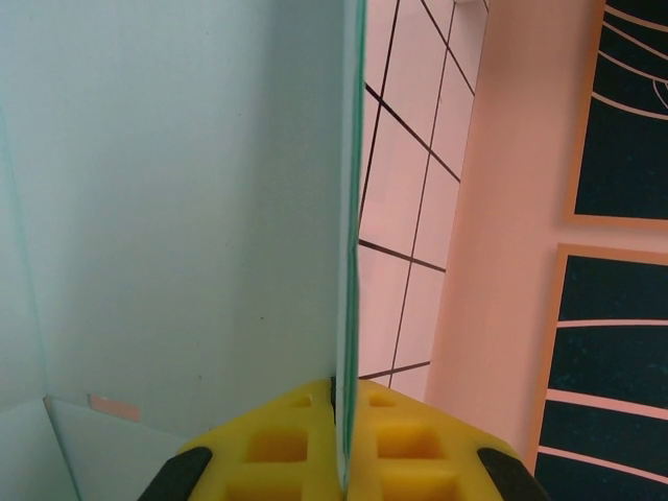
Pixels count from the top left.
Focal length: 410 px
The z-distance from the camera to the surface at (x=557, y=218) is 0.43 m.
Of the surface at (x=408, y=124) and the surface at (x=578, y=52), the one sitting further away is the surface at (x=578, y=52).
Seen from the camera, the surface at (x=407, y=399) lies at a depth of 0.08 m.
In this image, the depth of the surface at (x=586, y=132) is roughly 0.43 m.
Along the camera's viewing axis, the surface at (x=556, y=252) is 0.43 m out.
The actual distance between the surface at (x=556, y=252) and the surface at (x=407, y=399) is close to 0.41 m.
